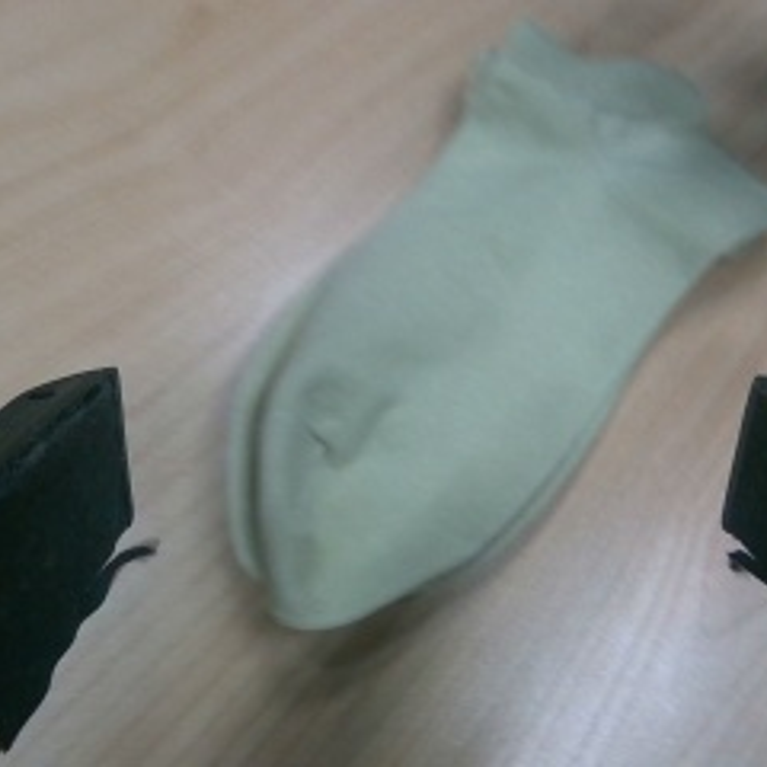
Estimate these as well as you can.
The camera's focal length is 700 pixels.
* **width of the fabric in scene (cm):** 7.8
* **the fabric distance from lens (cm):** 17.3
